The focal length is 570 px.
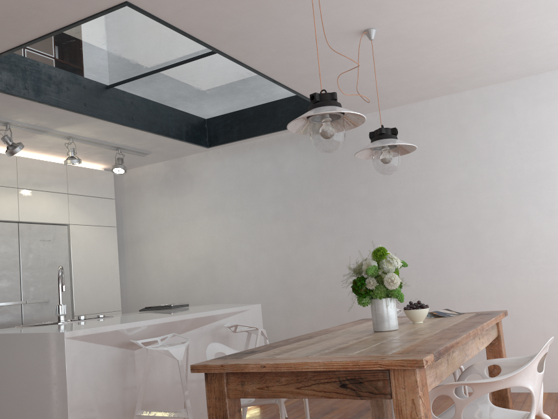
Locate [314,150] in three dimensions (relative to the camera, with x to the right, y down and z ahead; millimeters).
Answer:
(344, -570, 5530)

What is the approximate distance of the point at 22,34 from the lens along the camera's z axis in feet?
10.5

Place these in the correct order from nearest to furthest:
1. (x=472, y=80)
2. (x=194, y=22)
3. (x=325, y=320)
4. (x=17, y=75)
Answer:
(x=194, y=22)
(x=17, y=75)
(x=472, y=80)
(x=325, y=320)

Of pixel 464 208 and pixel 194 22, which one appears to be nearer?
pixel 194 22

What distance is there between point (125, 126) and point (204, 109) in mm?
973

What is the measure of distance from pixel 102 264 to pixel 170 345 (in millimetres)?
2645

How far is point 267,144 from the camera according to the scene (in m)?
5.80

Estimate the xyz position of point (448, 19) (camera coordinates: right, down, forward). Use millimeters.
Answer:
(1018, -1144, 3443)

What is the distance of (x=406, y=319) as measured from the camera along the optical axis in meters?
3.55

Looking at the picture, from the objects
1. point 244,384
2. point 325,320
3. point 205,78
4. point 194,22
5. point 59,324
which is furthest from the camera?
point 325,320

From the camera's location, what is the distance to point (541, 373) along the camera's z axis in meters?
2.22

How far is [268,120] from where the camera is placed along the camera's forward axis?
5.65 m

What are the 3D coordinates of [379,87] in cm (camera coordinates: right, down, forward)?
(80, -97, 459)

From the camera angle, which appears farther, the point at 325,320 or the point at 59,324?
the point at 325,320

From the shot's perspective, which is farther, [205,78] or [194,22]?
[205,78]

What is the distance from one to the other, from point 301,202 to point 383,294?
8.89 feet

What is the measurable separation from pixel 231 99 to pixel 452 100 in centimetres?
203

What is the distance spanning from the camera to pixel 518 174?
4.59m

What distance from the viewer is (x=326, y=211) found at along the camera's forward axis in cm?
542

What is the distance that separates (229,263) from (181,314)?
1731 mm

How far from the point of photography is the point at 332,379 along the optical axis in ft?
6.80

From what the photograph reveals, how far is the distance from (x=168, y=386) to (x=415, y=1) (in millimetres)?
2998

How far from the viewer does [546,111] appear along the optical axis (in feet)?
14.8
